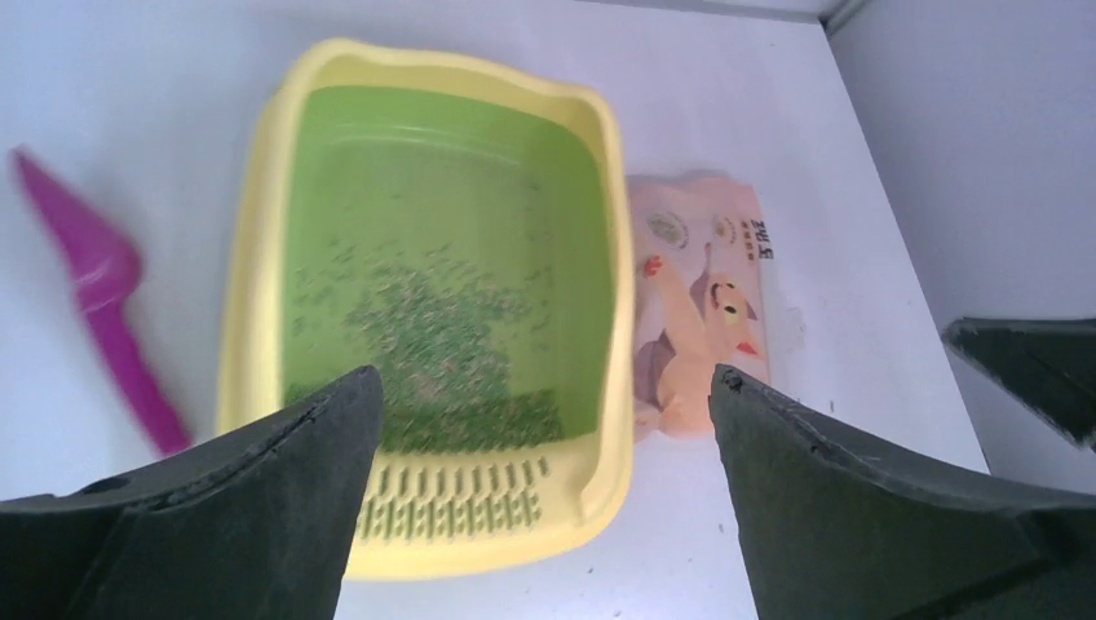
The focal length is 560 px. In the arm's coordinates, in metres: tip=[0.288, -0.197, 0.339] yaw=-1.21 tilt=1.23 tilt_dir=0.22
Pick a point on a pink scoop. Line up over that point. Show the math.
Pink scoop: at (116, 323)
Going straight down, the gripper lands at: (417, 450)
Error right in the image ≈ -0.202 m
Error up in the image ≈ 0.083 m
Image right, in the arm's axes = (cos(yaw), sin(yaw)) = (cos(-1.21), sin(-1.21)) = (0.353, -0.936)
Image up, in the arm's axes = (-sin(yaw), cos(yaw)) = (0.936, 0.353)
Move = error right × image right + error up × image up = -0.202 × (0.353, -0.936) + 0.083 × (0.936, 0.353) = (0.006, 0.218) m
New position = tip + move = (0.288, -0.197) + (0.006, 0.218) = (0.294, 0.021) m
Distance to move = √(0.006² + 0.218²) = 0.218 m
Lined up already (within 0.02 m)? 0.218 ≥ 0.02, so no
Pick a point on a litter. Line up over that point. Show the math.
Litter: at (440, 336)
Going straight down, the gripper lands at: (417, 450)
Error right in the image ≈ 0.021 m
Error up in the image ≈ 0.102 m
Image right, in the arm's axes = (cos(yaw), sin(yaw)) = (cos(-1.21), sin(-1.21)) = (0.353, -0.936)
Image up, in the arm's axes = (-sin(yaw), cos(yaw)) = (0.936, 0.353)
Move = error right × image right + error up × image up = 0.021 × (0.353, -0.936) + 0.102 × (0.936, 0.353) = (0.103, 0.016) m
New position = tip + move = (0.288, -0.197) + (0.103, 0.016) = (0.391, -0.181) m
Distance to move = √(0.103² + 0.016²) = 0.104 m
Lined up already (within 0.02 m)? 0.104 ≥ 0.02, so no
